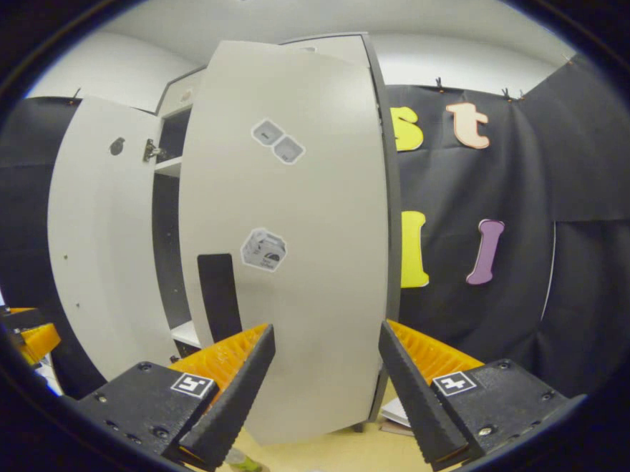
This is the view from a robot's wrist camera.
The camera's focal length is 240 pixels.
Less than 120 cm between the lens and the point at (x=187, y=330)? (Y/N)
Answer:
Y
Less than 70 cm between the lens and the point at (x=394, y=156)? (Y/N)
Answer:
Y
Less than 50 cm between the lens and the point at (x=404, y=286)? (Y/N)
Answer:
N
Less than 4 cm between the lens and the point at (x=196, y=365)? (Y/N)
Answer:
N
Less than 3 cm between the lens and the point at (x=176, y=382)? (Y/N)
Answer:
N
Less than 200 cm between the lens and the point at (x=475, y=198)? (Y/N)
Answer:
Y
